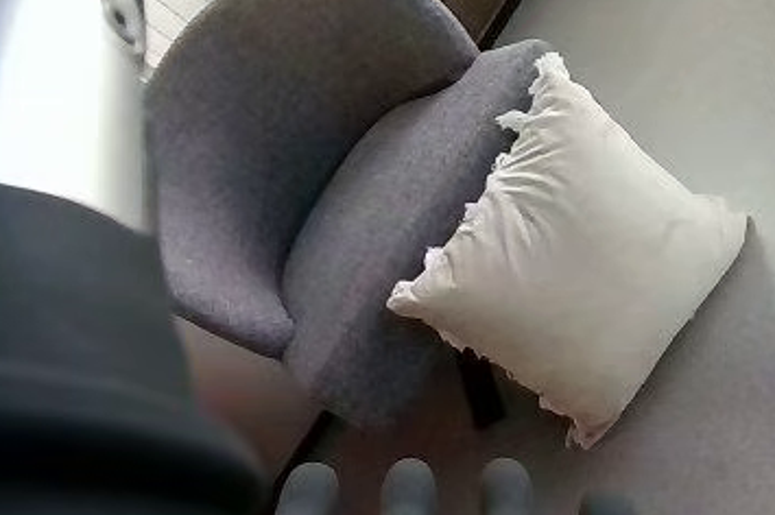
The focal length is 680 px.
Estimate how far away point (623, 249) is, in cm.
96.9
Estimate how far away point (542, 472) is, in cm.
117.1
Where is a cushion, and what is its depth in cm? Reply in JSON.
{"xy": [586, 256], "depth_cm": 95.6}
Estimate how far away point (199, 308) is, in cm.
114.7
